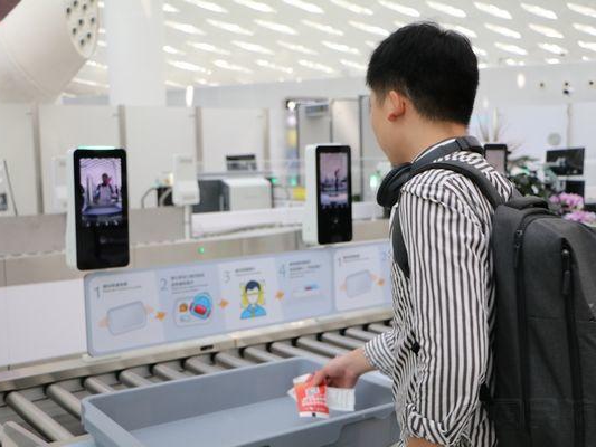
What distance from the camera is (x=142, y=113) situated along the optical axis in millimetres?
9093

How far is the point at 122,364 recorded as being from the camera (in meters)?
2.41

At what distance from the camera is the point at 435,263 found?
1.12m

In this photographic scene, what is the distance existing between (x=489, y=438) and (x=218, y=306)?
1.53 m

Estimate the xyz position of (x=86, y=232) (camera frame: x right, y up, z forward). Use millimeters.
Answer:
(-696, -31, 2401)

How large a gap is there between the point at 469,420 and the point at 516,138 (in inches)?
432

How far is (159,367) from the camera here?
2.45 metres

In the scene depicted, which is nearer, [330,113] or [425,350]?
[425,350]

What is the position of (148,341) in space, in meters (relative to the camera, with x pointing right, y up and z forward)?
(-0.51, -0.40, 2.50)

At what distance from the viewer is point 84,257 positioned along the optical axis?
7.84 ft

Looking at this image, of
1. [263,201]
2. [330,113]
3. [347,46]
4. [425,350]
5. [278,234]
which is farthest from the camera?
[347,46]

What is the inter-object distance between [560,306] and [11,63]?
802cm

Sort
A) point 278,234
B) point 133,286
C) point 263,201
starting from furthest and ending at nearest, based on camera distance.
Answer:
point 263,201 → point 278,234 → point 133,286

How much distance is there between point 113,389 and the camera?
2296mm

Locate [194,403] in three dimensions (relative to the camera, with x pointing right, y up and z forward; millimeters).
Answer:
(-300, -521, 2097)

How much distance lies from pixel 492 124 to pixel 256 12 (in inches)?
375

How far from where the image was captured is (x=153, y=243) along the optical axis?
213 inches

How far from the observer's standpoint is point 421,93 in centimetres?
125

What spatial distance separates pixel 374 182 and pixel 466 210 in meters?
8.42

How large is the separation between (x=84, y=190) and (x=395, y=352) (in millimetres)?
1344

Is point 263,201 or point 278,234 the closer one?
point 278,234

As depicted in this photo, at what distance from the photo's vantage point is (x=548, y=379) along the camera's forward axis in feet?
3.81

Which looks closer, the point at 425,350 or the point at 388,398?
the point at 425,350
